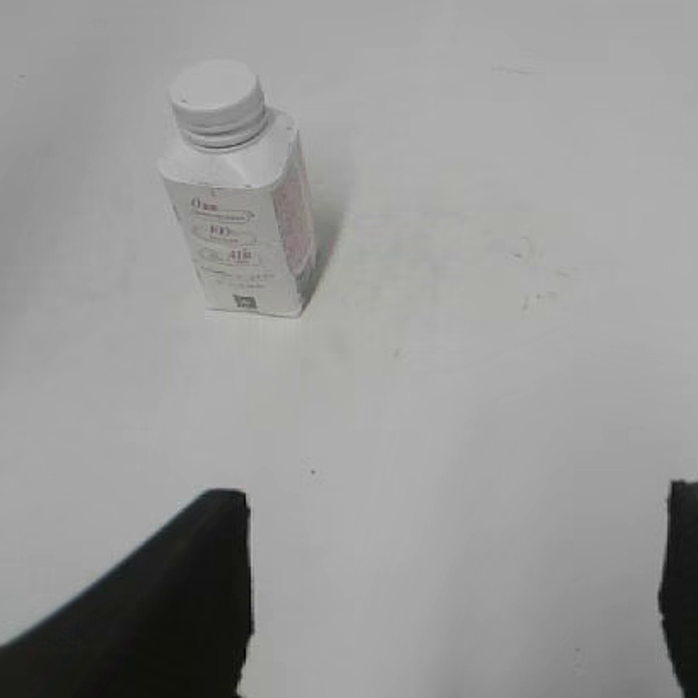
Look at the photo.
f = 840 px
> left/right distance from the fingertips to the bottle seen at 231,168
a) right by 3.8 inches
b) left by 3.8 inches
b)
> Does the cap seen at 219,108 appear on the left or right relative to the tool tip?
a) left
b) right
a)
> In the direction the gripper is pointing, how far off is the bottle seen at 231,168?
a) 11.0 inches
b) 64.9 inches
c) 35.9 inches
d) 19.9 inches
a)
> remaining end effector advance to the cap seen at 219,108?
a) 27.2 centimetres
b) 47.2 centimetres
a)
